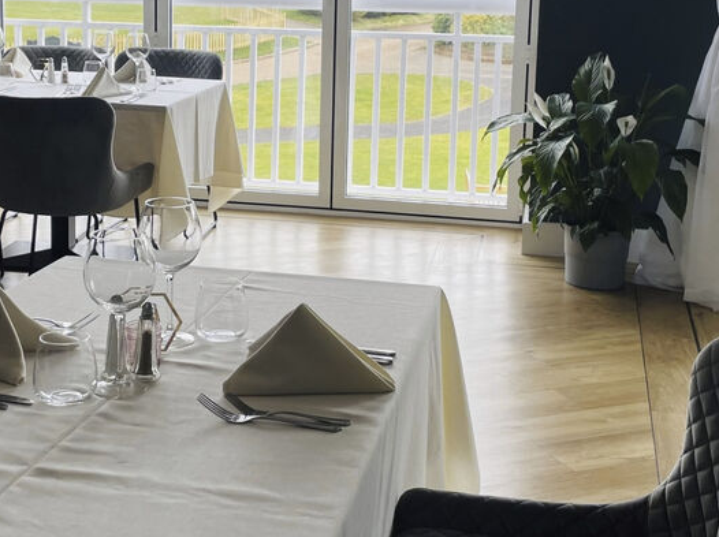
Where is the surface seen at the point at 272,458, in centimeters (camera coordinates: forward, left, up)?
(168, 11, -24)

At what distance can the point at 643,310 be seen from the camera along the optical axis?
5.05 metres

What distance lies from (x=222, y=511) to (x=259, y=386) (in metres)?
0.37

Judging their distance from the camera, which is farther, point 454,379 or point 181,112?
point 181,112

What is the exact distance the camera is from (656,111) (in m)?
5.67

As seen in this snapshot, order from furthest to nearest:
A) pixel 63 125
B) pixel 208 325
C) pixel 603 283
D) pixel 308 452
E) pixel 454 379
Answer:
pixel 603 283
pixel 63 125
pixel 454 379
pixel 208 325
pixel 308 452

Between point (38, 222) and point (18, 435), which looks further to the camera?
point (38, 222)

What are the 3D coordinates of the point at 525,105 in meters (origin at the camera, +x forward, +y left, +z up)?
(6.09, -0.77, 0.76)

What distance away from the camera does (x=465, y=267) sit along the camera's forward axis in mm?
5520

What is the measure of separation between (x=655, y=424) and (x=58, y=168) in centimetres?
216

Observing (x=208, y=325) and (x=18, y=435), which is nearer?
(x=18, y=435)

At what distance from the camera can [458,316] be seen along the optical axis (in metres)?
4.79

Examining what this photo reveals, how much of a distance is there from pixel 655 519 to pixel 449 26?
4639 millimetres

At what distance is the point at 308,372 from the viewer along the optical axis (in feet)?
6.24

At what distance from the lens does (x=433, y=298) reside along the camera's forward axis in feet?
8.00

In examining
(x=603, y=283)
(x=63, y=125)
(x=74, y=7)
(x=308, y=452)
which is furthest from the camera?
(x=74, y=7)

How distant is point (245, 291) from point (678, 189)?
10.3ft

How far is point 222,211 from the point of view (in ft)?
21.0

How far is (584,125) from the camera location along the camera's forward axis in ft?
16.5

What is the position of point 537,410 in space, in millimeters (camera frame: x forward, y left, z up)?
(3897, -523, -417)

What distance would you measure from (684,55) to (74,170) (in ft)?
8.82

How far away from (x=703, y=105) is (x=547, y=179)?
2.28 ft

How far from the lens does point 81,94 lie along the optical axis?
4.85m
